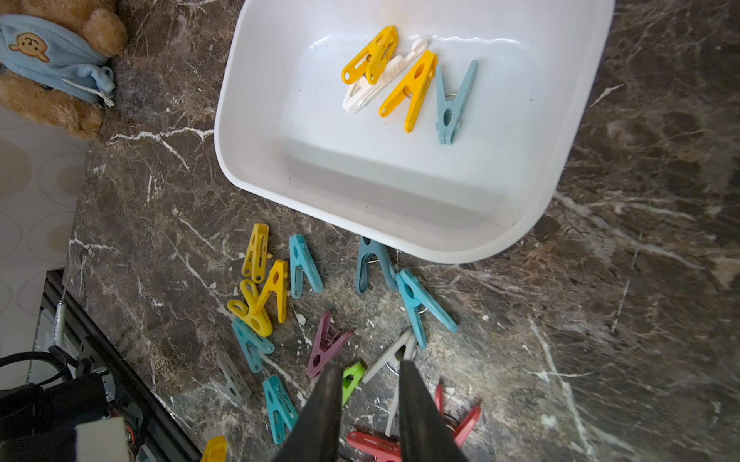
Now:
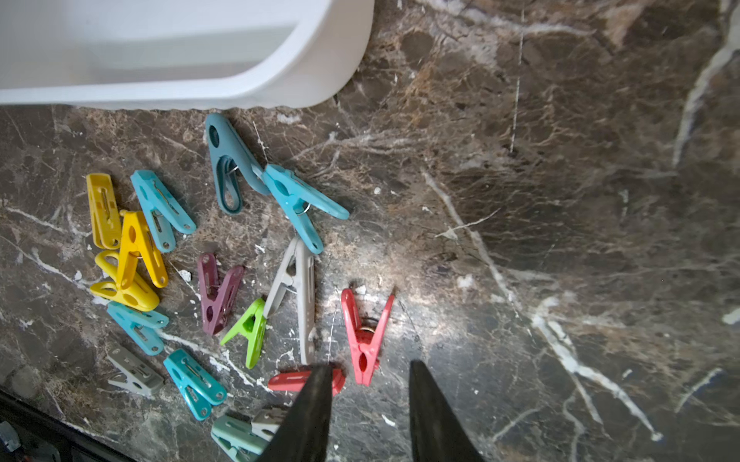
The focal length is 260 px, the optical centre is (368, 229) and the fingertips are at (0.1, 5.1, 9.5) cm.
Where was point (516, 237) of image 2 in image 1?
[604, 401]
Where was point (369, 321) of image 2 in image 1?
[450, 419]
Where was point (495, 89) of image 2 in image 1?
[606, 279]
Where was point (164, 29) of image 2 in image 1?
[349, 148]
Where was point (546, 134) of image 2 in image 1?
[647, 329]
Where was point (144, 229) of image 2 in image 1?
[284, 276]
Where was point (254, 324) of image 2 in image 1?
[350, 383]
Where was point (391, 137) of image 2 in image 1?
[508, 282]
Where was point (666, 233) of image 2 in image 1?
out of view
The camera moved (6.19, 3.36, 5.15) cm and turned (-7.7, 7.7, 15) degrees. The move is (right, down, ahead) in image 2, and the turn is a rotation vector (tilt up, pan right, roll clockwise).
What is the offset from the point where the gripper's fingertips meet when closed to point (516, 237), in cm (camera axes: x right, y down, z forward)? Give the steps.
Match in image 1: (604, 401)
Lens distortion: small, but non-square pixels can throw off triangulation
Depth by eye ≈ 13.3 cm
Right of the camera = (x - centre x) × depth / focal length = (516 - 368) × 13.3 / 260 = 7.6 cm
Down from the camera = (y - centre y) × depth / focal length = (237 - 229) × 13.3 / 260 = 0.4 cm
Offset = (right, down, depth) - fingertips = (7.6, 0.4, 13.3) - (0.1, 5.1, 9.5) = (7.5, -4.7, 3.8) cm
Would the fingertips close on that exact spot? no
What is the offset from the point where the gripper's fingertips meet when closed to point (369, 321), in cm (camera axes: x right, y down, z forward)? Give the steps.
Match in image 1: (450, 419)
Lens distortion: small
Corrected for the turn = (450, 419) rotated by (7.7, -7.7, -15) degrees = (445, 344)
Parallax in x = 445 - 369 = 76 px
Pixels from centre = 445 - 368 = 77 px
Depth = (focal length × move right - pixels from centre × move ahead) / parallax = (260 × 6.19 - 77 × 5.15) / 76 = (1609.4 - 396.55) / 76 = 1212.85 / 76 = 16.0 cm
Right of the camera ≈ 0.1 cm
Down from the camera ≈ 5.3 cm
Offset = (right, down, depth) - fingertips = (0.1, 5.3, 16.0) - (0.1, 5.1, 9.5) = (0.0, 0.2, 6.5) cm
Would the fingertips close on that exact spot? no
